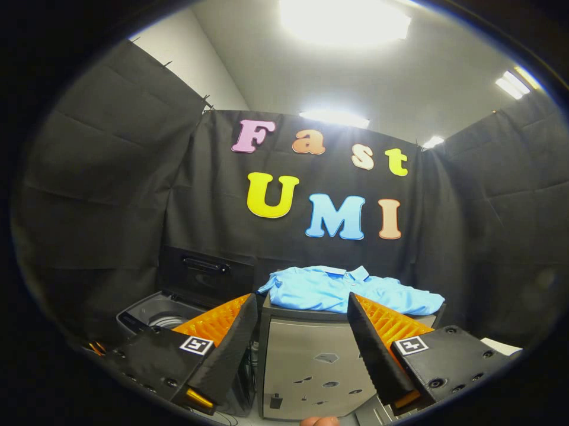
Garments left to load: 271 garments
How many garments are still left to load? 271 garments
Which one is less deep in the scene, the surface at (403,131) or the surface at (201,107)? The surface at (201,107)
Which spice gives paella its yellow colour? Saffron
Which has the larger depth value, the grey metal cabinet near (314,361) or the open dark washing machine near (165,310)? The open dark washing machine
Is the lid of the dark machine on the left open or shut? Open
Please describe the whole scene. A gripper with two orange-padded fingers faces a grey cabinet with a light blue garment lying on top, and a dark machine with its lid up stands to the left. Black cloth covers the walls behind, with colourful letters spelling "Fast UMI". Bright lights shine from the ceiling.
Check which of the surface at (357,213) and the surface at (387,98) is farther from the camera. The surface at (387,98)
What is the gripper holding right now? Nothing
